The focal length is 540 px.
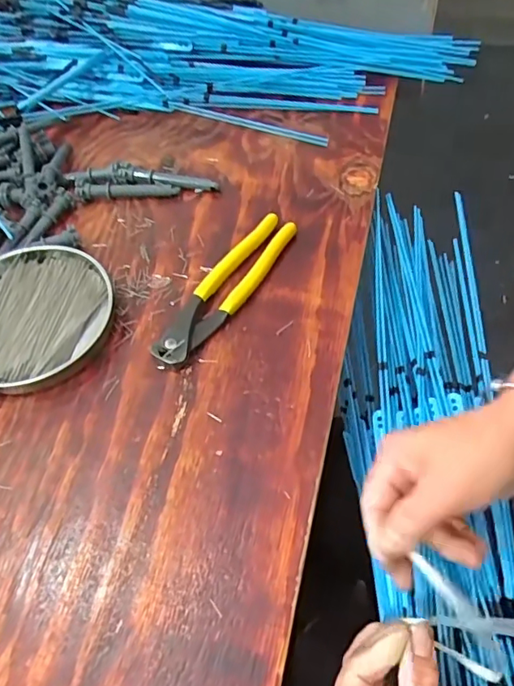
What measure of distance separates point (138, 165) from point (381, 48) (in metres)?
0.28

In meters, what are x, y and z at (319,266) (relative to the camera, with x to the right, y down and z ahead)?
(0.053, -0.064, 0.455)

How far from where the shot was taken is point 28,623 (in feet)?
1.05

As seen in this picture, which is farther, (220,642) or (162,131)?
(162,131)

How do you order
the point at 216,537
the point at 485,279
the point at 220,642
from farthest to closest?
the point at 485,279 → the point at 216,537 → the point at 220,642

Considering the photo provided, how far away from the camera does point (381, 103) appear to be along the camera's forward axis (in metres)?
0.56

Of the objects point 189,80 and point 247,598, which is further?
point 189,80

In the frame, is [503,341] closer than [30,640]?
No

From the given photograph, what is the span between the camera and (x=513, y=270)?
1.33 meters

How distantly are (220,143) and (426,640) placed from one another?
46.4 cm

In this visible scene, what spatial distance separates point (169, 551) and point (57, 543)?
0.07 m

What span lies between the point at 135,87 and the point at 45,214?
184 millimetres

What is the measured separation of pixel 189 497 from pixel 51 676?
122mm

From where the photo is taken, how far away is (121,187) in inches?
19.95

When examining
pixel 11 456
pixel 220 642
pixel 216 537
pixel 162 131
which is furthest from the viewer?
pixel 162 131

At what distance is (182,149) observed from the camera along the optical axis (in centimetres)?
55.3

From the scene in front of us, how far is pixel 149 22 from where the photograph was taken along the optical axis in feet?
1.93

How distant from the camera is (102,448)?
379 mm

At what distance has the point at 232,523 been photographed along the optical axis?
0.34 meters

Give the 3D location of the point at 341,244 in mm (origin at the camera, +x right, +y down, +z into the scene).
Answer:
(72, -84, 464)

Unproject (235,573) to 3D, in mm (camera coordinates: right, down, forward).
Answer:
(-13, 137, 325)

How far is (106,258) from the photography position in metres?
0.47

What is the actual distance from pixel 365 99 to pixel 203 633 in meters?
0.52
